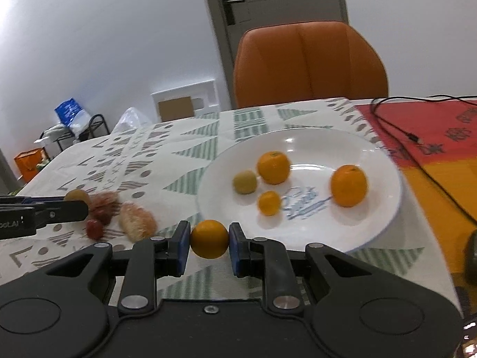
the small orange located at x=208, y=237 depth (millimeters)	125
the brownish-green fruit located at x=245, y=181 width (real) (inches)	1.1
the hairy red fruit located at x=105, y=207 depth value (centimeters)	31.2
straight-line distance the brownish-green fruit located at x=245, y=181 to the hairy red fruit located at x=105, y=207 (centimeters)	18.0
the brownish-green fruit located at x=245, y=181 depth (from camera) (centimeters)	27.8
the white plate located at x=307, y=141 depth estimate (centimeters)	30.4
